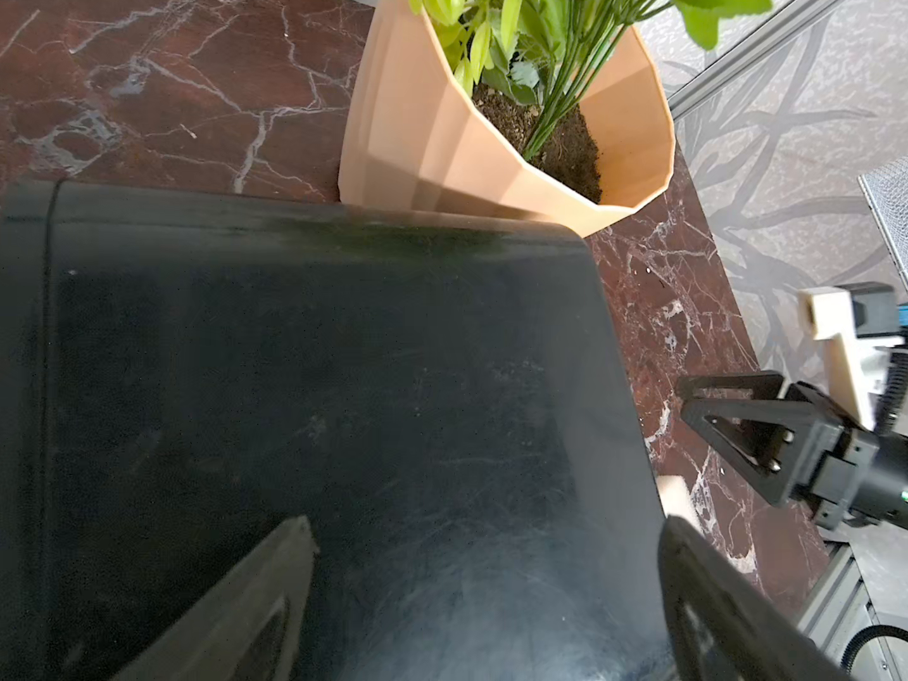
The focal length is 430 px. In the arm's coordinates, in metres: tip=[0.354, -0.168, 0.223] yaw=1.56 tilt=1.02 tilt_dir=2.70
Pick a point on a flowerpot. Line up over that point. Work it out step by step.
Flowerpot: at (427, 156)
Where the gripper would land: (425, 532)
Gap right in the picture ≈ 0.012 m
Gap up in the picture ≈ 0.156 m
Picture right, in the arm's axes = (cos(yaw), sin(yaw)) = (cos(1.56), sin(1.56)) = (0.011, 1.000)
Picture up, in the arm's axes = (-sin(yaw), cos(yaw)) = (-1.000, 0.011)
Move = gap right · picture right + gap up · picture up = 0.012 · (0.011, 1.000) + 0.156 · (-1.000, 0.011) = (-0.156, 0.014) m
Target = tip + move = (0.354, -0.168) + (-0.156, 0.014) = (0.198, -0.154) m
Distance to move = √((-0.156)² + 0.014²) = 0.157 m
Already lined up (within 0.02 m)? 0.157 ≥ 0.02, so no
